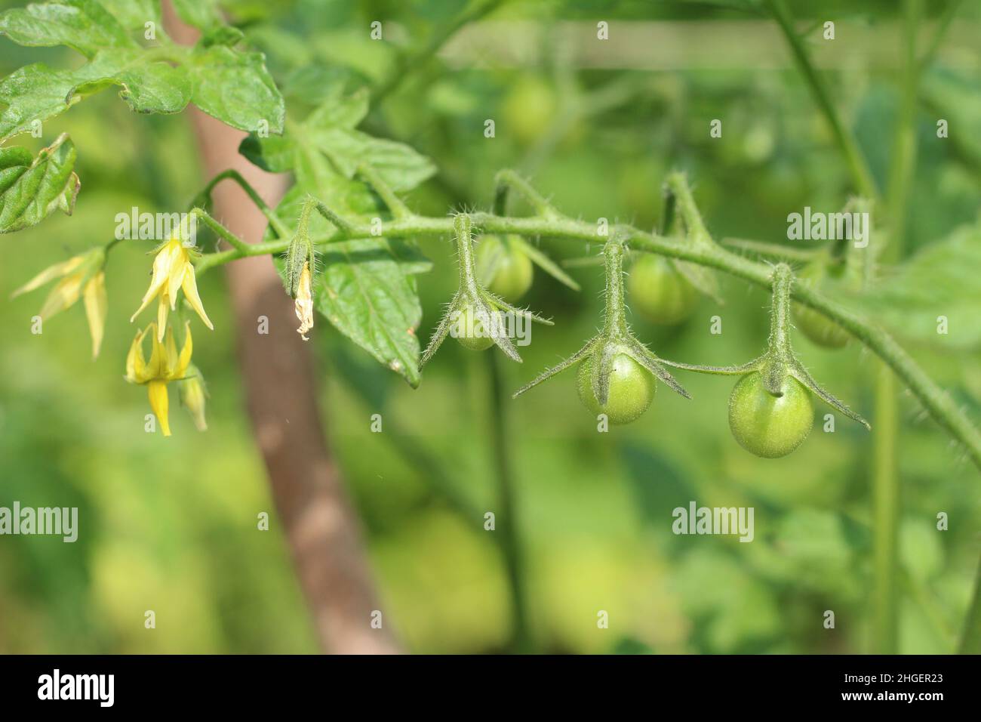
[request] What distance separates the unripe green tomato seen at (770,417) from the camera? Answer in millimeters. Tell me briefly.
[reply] Approximately 259 mm.
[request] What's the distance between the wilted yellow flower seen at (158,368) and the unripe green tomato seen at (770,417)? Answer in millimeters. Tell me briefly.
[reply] Just about 104 mm.
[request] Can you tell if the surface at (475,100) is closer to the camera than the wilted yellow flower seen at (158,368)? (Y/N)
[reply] N.
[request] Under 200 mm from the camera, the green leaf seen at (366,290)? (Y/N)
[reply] N.
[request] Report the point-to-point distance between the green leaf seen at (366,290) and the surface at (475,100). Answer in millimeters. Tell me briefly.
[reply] Roughly 135 mm in a straight line.
